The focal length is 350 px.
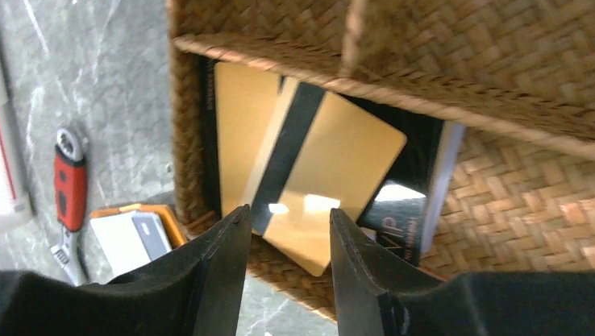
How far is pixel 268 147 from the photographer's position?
0.526 feet

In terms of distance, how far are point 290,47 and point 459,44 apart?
7.5 centimetres

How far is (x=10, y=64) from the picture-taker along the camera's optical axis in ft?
1.16

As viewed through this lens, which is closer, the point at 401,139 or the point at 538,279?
the point at 538,279

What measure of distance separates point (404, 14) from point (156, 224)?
22.7cm

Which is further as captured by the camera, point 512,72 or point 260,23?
point 260,23

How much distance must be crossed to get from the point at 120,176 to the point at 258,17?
212 mm

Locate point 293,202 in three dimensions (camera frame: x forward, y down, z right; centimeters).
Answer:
(16.5, 1.6, -0.2)

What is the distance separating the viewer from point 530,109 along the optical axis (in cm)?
12.0

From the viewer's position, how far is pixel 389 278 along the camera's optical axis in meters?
0.07

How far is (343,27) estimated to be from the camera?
16.8 centimetres

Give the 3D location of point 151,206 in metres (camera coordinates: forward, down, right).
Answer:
(0.286, 0.032, -0.119)

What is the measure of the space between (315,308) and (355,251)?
0.246 feet

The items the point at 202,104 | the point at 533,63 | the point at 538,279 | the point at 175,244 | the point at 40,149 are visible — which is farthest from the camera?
the point at 40,149

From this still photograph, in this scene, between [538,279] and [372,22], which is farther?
[372,22]

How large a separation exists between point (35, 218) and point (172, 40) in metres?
0.46

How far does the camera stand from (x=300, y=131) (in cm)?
15.1

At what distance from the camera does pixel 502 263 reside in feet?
0.55

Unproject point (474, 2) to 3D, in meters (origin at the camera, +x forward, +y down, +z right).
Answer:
(0.138, -0.066, 0.071)

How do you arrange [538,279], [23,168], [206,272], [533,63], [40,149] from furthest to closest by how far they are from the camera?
1. [23,168]
2. [40,149]
3. [533,63]
4. [206,272]
5. [538,279]

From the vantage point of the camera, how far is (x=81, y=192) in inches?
13.98

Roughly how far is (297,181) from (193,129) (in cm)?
5.9

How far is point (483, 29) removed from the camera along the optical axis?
0.14 m
